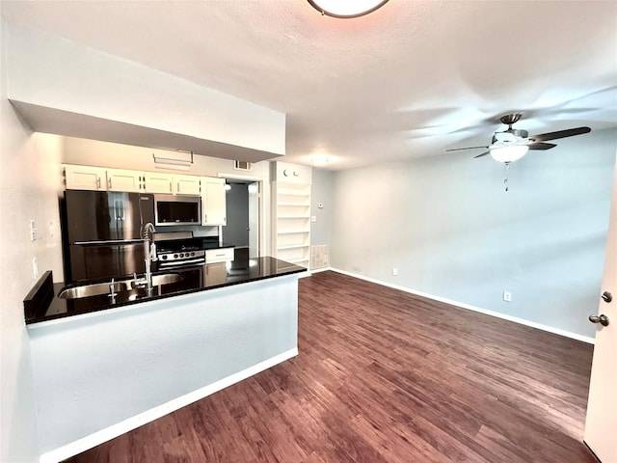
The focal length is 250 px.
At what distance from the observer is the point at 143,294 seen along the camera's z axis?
1757 mm

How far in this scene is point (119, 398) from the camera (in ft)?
5.64

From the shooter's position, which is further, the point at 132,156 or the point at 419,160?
the point at 419,160

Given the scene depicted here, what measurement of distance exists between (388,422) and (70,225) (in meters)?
3.73

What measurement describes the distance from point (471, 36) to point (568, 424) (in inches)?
105

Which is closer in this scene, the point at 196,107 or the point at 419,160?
the point at 196,107

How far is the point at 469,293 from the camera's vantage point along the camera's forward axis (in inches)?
156

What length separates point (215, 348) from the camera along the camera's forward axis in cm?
212

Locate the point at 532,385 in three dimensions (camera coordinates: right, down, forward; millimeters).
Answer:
(1998, 1371, 2244)

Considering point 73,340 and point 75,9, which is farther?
point 73,340

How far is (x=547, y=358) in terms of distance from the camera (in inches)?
104

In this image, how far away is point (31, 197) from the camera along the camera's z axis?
1630 mm

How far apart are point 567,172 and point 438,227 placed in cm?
169

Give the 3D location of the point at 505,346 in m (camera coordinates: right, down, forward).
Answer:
(2.26, 1.32, 2.88)

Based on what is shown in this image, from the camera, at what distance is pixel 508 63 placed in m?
1.59

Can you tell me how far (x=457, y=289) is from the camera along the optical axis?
4.11 m

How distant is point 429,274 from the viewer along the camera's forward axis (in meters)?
4.45

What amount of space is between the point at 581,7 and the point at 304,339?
321 cm

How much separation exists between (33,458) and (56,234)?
2.01m

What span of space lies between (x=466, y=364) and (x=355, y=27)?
301cm

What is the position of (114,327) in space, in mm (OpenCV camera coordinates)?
(-1296, 640, 1680)

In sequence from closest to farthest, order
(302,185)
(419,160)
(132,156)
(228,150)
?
(228,150) < (132,156) < (419,160) < (302,185)

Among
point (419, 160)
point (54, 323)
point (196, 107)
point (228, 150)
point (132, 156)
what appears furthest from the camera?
point (419, 160)
